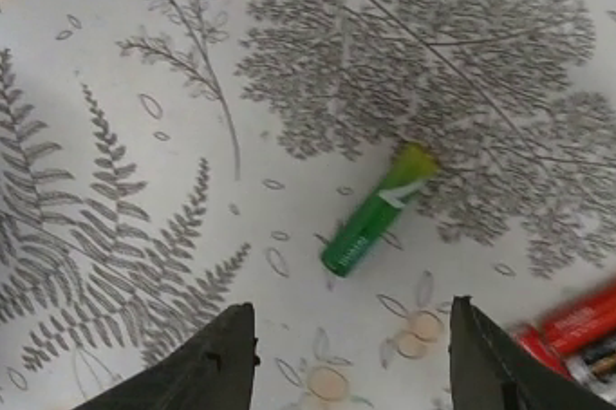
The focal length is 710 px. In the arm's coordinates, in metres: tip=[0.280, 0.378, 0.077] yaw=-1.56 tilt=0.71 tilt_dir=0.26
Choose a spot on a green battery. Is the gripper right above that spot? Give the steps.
Green battery: pixel (416, 167)
Where the gripper would land: (396, 258)
Offset right in the picture ≈ 0.006 m
Offset up in the picture ≈ 0.027 m
Picture right, in the arm's axes = (cos(yaw), sin(yaw)) = (cos(-1.56), sin(-1.56)) = (0.011, -1.000)
Picture up, in the arm's axes = (-sin(yaw), cos(yaw)) = (1.000, 0.011)
Move = offset right × picture right + offset up × picture up = 0.006 × (0.011, -1.000) + 0.027 × (1.000, 0.011) = (0.027, -0.006) m
Goal = tip + move = (0.280, 0.378) + (0.027, -0.006) = (0.307, 0.372) m
Distance to move = √(0.027² + (-0.006)²) = 0.028 m
Lined up (within 0.02 m)? 0.028 ≥ 0.02, so no
